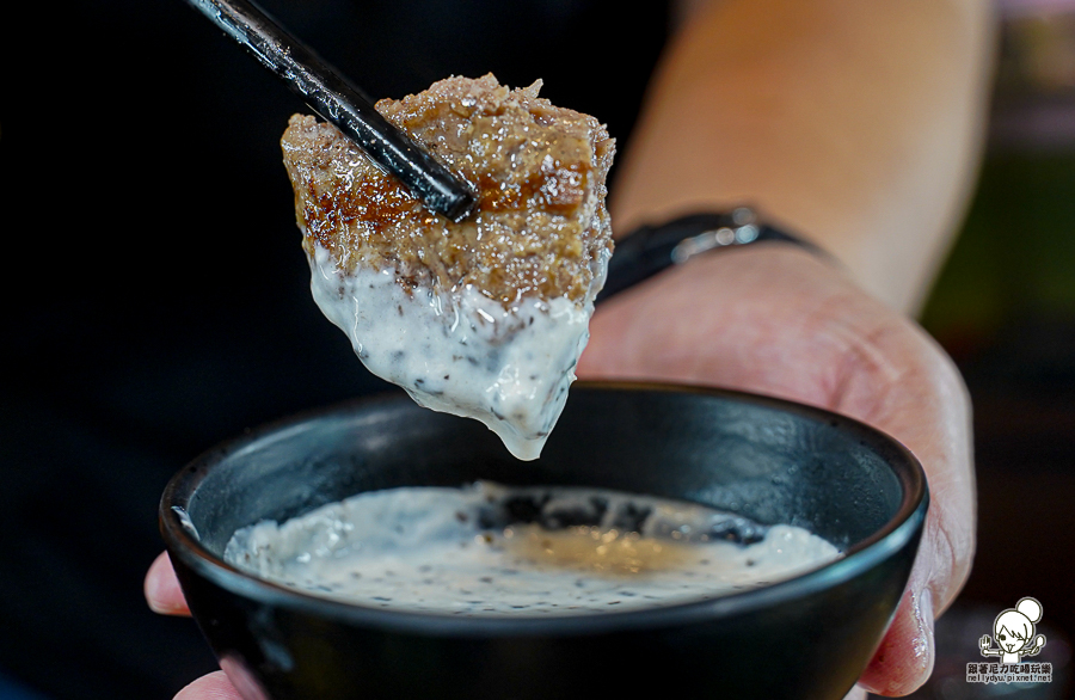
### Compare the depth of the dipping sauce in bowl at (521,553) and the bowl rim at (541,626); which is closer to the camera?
bowl rim

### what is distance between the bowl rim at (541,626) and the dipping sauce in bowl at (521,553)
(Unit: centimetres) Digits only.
8.0

